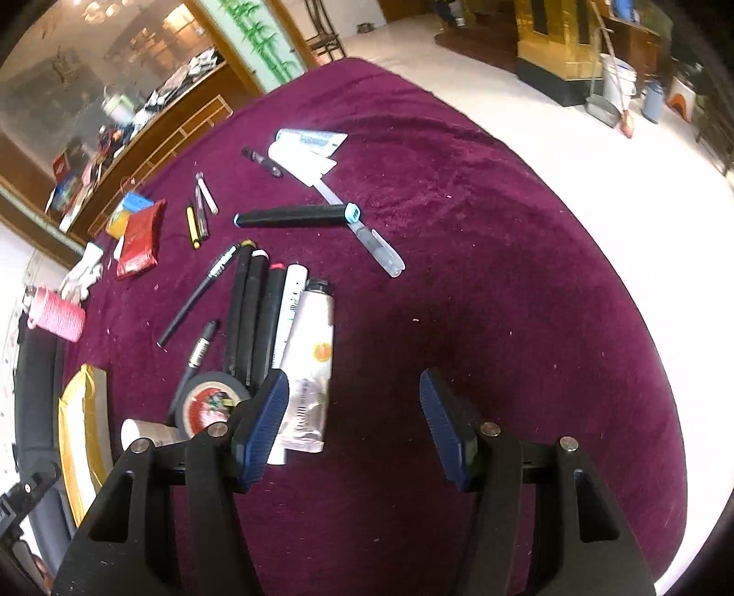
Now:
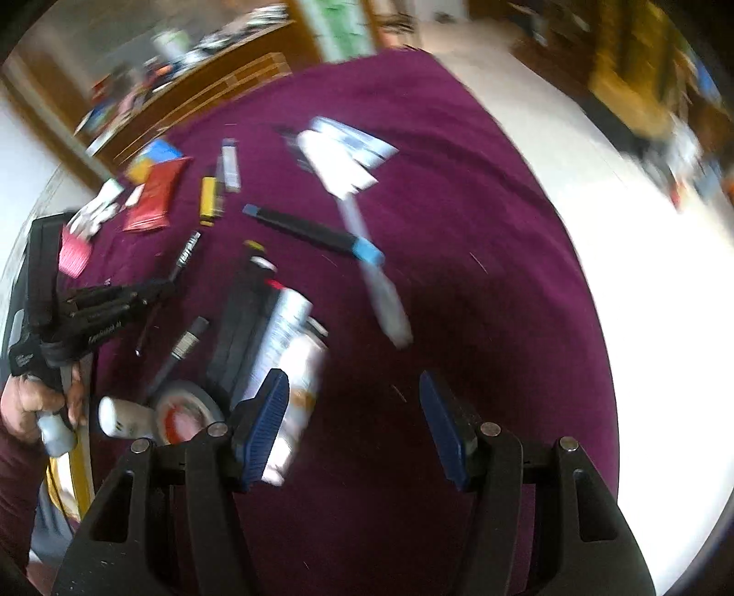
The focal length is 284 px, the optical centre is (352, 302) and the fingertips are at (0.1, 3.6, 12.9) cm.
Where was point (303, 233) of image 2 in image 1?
[288, 218]
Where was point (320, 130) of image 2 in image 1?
[284, 139]
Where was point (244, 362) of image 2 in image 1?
[257, 340]
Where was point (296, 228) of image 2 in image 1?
[281, 217]
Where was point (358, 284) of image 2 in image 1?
[348, 243]
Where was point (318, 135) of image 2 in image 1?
[282, 143]
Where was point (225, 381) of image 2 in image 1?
[244, 363]
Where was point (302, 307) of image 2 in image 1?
[302, 275]
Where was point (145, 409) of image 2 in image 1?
[166, 428]
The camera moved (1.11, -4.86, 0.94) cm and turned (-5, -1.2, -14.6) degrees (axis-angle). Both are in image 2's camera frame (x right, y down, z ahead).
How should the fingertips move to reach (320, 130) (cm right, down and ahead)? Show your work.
Same point in image 1: (284, 139)
Lens distortion: too large to triangulate
Depth by eye ≈ 26.8 cm
Right of the camera ≈ -3.5 cm
Down from the camera ≈ -18.7 cm
Offset = (right, down, depth) - fingertips = (-3.5, -18.7, 26.8) - (0.1, 3.6, 12.9) = (-3.6, -22.3, 13.9) cm
Would the fingertips close on that exact spot? no
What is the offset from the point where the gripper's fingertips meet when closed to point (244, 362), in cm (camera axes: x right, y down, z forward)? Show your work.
Same point in image 1: (257, 340)
Lens distortion: small
Without the rotation = (257, 340) rotated by (5, 1.2, 14.6) degrees = (261, 291)
Disparity in y = 291 - 362 = -71 px
Pixels from centre = 291 - 302 = -11 px
Depth = (focal length * move down - pixels from centre * move ahead) / disparity = (284 * (-4.86) - (-11) * 0.94) / (-71) = (-1380.24 - (-10.34)) / (-71) = -1369.9 / (-71) = 19.3 cm
Right of the camera ≈ -7.9 cm
Down from the camera ≈ 4.4 cm
Offset = (right, down, depth) - fingertips = (-7.9, 4.4, 19.3) - (0.1, 3.6, 12.9) = (-8.0, 0.8, 6.4) cm
Would the fingertips close on that exact spot? no
